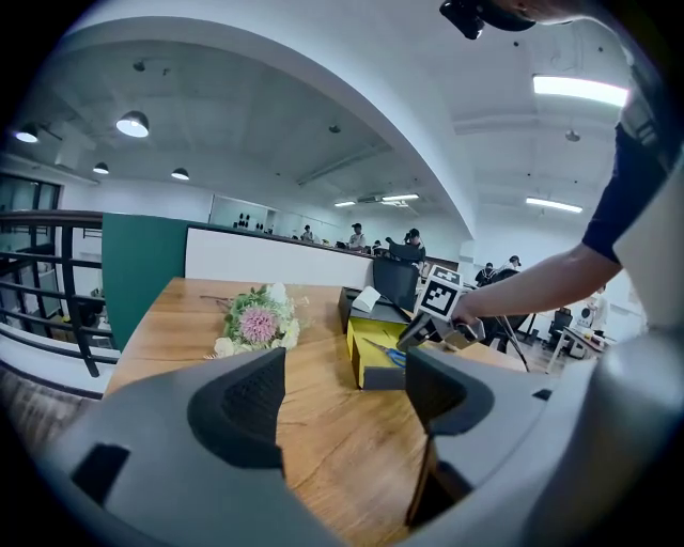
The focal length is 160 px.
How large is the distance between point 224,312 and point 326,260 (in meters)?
0.607

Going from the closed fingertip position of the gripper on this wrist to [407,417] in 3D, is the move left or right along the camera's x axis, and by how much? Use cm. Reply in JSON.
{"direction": "right", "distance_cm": 9.6}

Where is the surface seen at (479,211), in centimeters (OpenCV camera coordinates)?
(363.5, -167.5, 345.7)

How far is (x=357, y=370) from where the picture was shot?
0.279 m

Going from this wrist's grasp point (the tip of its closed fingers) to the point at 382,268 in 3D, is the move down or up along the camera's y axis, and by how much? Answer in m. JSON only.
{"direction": "up", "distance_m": 0.084}

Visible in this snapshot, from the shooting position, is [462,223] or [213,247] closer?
[213,247]

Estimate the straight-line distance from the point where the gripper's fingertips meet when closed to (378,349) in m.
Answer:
0.326

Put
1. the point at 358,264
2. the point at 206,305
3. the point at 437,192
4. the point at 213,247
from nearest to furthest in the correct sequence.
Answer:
the point at 206,305 → the point at 213,247 → the point at 358,264 → the point at 437,192

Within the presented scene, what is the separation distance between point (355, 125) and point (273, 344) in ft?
11.446

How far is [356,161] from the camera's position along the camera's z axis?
3.477 meters

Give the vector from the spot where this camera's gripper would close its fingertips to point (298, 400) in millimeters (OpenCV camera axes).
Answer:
(-78, 142, 96)

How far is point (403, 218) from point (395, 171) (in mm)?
1844

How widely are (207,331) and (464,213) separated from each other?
12.308 ft

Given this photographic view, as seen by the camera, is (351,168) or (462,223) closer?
(462,223)

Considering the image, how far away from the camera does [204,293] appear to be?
437 millimetres

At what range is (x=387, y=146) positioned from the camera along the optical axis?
8.724 ft

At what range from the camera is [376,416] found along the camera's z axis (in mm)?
201

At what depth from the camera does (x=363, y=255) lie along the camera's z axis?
1.099 m

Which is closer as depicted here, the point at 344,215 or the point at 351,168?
the point at 351,168

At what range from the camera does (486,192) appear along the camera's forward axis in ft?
9.706

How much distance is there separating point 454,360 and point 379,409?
0.785 feet

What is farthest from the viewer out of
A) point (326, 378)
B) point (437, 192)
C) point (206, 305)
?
point (437, 192)

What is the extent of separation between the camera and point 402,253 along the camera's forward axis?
3.923ft

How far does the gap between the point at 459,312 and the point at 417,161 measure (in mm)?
1863

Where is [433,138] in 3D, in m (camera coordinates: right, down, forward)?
(1.087, -1.652, 1.487)

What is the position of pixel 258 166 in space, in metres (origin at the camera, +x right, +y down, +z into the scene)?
(-2.591, -3.215, 3.995)

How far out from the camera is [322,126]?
246.3cm
